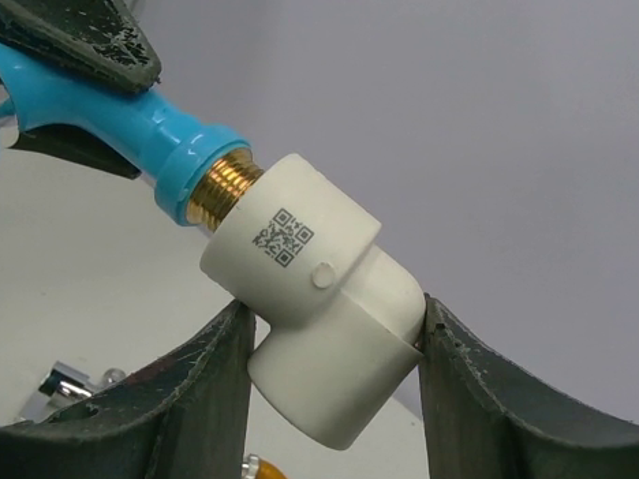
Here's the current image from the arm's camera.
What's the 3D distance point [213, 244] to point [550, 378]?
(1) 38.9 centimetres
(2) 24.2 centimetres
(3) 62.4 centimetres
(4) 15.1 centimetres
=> 3
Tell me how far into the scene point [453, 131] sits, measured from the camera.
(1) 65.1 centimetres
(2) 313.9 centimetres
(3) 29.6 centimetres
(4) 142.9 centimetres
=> 1
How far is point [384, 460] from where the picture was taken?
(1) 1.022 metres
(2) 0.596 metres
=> 2
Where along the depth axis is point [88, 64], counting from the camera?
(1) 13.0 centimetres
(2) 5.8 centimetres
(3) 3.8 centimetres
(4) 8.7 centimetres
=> 1
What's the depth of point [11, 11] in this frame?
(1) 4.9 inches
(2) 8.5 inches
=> 1
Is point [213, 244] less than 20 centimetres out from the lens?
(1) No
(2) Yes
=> 2
